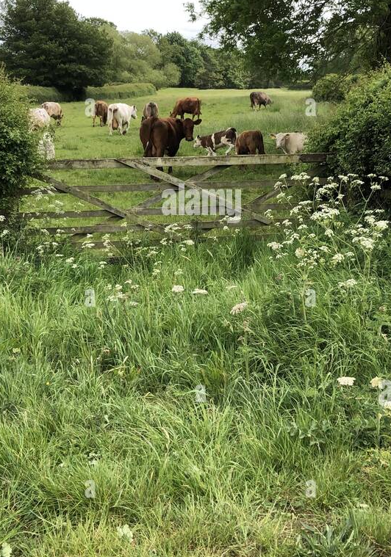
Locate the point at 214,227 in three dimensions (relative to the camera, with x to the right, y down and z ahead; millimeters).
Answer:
(278, -769, 8393)

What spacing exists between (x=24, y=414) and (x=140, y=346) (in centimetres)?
132

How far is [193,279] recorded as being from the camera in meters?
6.90

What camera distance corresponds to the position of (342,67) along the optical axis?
55.2 ft

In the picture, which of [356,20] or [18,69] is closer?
[356,20]

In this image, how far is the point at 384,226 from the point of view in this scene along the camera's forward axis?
5.81 meters

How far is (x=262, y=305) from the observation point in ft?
18.5

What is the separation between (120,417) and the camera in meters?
4.37

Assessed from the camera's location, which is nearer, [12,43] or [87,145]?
[87,145]

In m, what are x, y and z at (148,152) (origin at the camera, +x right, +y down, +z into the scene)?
(-1.31, -3.53, 15.72)

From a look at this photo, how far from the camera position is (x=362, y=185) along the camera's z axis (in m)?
8.75

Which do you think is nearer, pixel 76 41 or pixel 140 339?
pixel 140 339

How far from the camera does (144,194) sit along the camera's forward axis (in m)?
13.3

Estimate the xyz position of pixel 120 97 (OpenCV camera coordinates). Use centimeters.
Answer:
(-633, -1527, 4740)

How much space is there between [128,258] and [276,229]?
2332 millimetres

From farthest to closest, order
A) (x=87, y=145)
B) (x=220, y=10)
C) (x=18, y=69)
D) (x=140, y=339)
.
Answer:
(x=18, y=69) > (x=87, y=145) > (x=220, y=10) > (x=140, y=339)

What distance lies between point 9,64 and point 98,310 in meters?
63.1

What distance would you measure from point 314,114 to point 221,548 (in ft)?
53.3

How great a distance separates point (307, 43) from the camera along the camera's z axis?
1463 centimetres

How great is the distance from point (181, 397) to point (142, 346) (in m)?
0.83

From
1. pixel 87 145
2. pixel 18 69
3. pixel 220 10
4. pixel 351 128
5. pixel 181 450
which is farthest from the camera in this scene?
pixel 18 69

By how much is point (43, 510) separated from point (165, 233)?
17.3 feet

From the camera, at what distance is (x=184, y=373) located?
4.90 m
